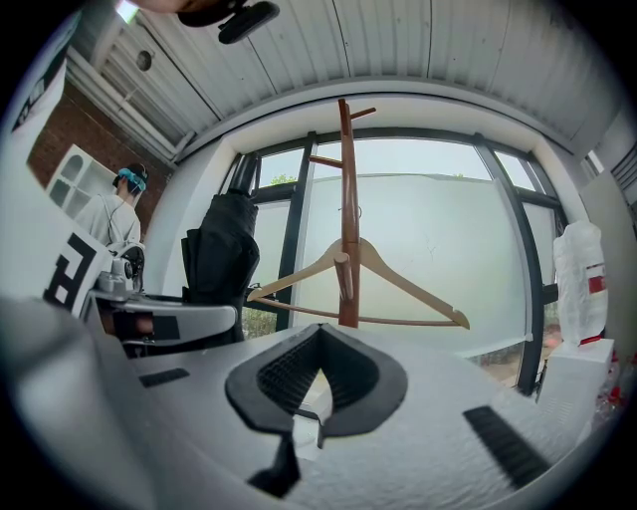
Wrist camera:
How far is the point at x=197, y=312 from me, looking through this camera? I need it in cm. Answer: The depth is 9.7 centimetres.
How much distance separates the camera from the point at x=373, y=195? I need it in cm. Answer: Roughly 96.7 centimetres.
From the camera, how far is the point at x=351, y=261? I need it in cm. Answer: About 24.9 centimetres from the camera.
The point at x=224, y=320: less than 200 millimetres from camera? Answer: yes
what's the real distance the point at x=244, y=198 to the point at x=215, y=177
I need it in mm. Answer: Just about 1590 millimetres.
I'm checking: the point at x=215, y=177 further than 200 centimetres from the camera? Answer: no
